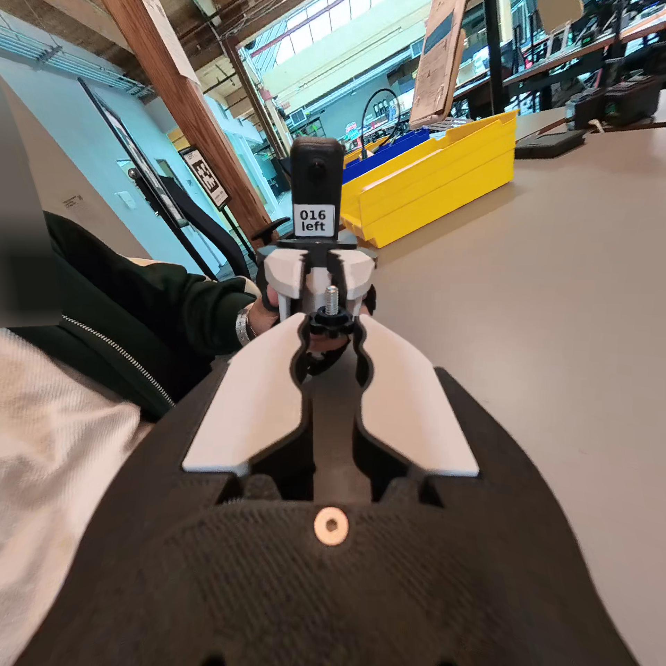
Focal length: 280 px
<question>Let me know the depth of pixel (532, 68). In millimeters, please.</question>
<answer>Measured from the camera, pixel (532, 68) is 2149 mm away.</answer>
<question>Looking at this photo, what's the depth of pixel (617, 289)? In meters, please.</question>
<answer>Pixel (617, 289) lies at roughly 0.223 m from the camera.</answer>
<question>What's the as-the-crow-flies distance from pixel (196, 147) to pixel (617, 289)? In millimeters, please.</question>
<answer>A straight line from pixel (196, 147) to pixel (617, 289) would be 1910 mm long.</answer>
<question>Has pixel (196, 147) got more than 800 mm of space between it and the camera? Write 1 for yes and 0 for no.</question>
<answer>1</answer>
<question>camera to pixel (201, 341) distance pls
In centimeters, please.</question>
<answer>Seen from the camera, pixel (201, 341) lies at a depth of 36.4 cm.</answer>
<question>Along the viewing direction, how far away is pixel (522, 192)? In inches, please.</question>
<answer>The z-distance from the camera to pixel (522, 192) is 17.4 in.</answer>
